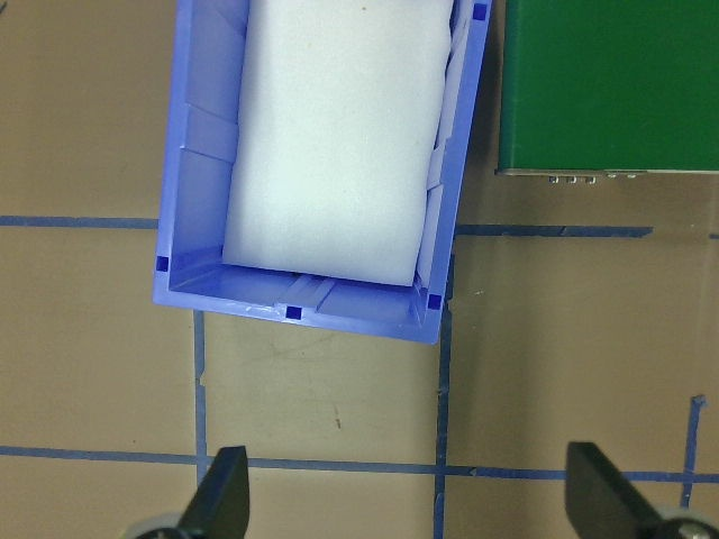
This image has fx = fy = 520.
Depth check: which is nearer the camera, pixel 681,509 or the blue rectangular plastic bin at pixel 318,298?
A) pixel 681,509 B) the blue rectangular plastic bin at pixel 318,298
B)
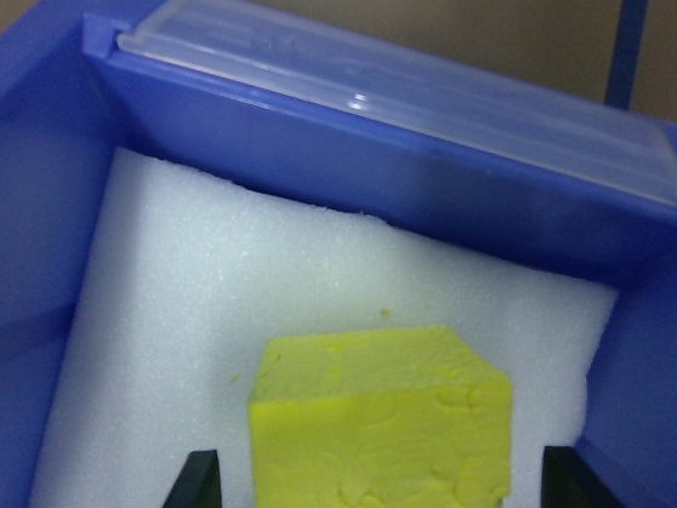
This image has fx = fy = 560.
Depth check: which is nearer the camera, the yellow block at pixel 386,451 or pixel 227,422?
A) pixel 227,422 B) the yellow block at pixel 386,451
B)
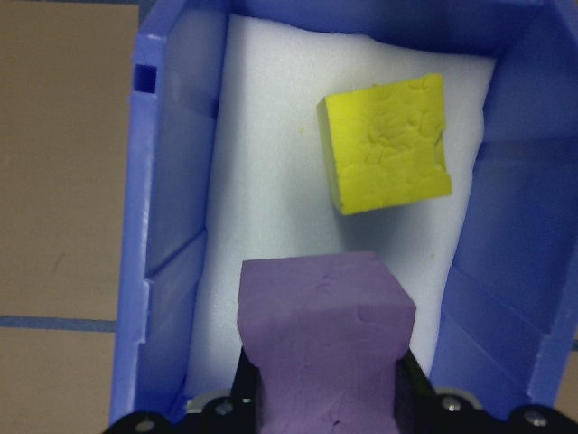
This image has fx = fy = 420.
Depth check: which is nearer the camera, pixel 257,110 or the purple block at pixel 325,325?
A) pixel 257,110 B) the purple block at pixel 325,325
B)
